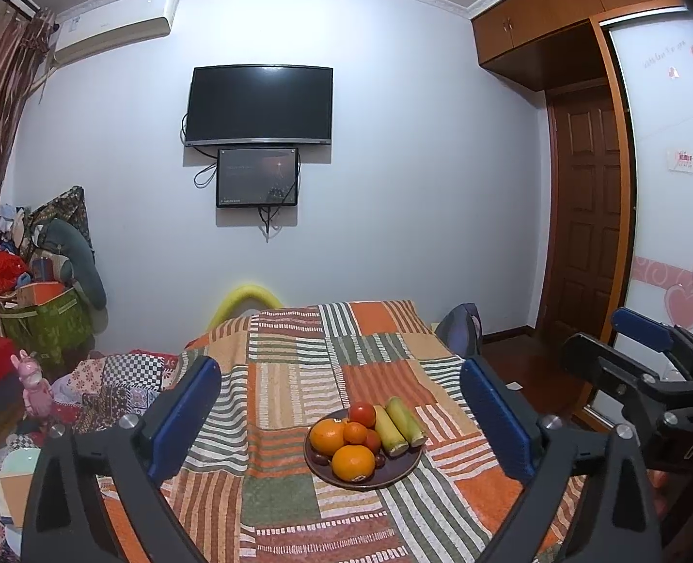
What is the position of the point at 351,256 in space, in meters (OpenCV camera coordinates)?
(0.028, -0.135, 1.608)

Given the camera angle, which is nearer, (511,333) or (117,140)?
(117,140)

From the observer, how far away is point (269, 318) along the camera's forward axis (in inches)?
31.72

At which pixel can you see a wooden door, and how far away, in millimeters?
(588, 214), 1531 millimeters

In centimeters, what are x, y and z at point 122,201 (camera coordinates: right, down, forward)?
(-116.0, -40.9, 118.1)

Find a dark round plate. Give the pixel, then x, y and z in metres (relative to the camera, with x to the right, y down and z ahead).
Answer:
(392, 476), at (0.069, 0.291, 0.373)

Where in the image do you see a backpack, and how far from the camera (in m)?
(460, 330), 1.617 m

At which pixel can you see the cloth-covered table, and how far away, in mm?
(292, 519), 298 mm

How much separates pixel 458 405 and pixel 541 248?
80.14 inches

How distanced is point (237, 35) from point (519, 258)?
2393 mm

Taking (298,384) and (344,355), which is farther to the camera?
(344,355)

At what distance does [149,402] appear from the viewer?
0.694 metres

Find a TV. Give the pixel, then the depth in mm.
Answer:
(259, 105), 1216 mm

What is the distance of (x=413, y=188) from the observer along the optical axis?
1.612m

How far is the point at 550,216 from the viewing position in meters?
1.882

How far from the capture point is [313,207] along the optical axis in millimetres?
1486

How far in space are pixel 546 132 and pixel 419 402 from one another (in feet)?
7.671

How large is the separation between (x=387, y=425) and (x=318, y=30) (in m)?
1.841

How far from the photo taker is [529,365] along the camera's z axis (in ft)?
5.772

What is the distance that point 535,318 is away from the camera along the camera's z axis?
2099mm

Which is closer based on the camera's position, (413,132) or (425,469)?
(425,469)

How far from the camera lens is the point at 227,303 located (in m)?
1.450
